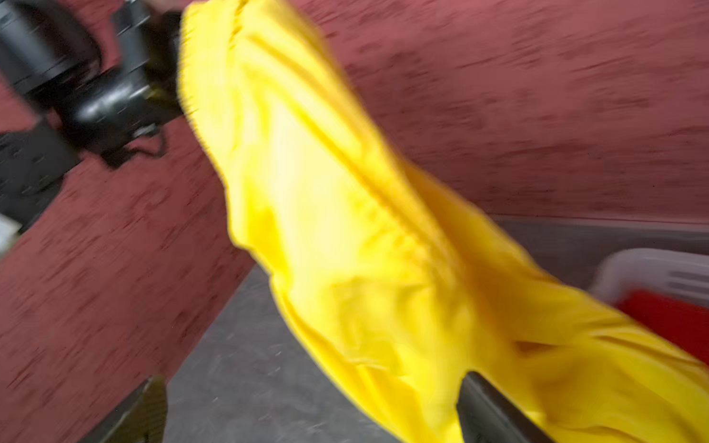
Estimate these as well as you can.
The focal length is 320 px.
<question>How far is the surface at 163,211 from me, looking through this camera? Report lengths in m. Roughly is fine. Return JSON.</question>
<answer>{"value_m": 0.69}</answer>
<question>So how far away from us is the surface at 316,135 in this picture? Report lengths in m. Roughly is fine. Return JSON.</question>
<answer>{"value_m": 0.18}</answer>
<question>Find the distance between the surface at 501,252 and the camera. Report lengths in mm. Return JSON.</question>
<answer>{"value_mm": 253}</answer>
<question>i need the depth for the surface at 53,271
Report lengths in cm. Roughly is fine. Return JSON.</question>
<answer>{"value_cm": 53}</answer>
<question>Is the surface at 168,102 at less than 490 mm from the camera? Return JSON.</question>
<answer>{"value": true}</answer>
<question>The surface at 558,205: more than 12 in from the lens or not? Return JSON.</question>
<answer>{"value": true}</answer>
